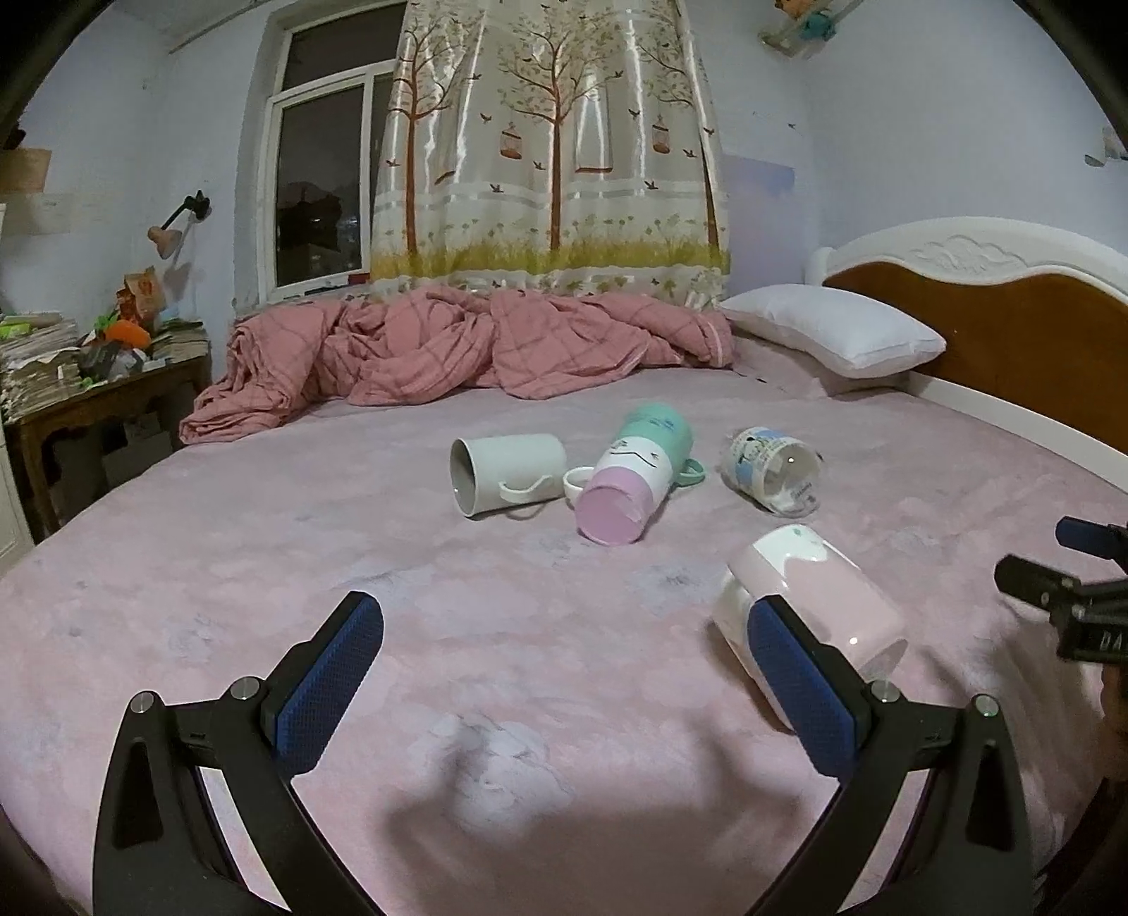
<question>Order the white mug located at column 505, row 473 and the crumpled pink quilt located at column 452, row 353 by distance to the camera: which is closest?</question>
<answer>The white mug.</answer>
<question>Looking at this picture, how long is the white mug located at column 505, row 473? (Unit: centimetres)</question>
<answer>Around 13 cm.</answer>
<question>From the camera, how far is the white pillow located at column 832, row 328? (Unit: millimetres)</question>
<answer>Around 840 mm.</answer>
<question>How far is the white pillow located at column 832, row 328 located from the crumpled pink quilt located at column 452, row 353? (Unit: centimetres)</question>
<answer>Around 93 cm.</answer>
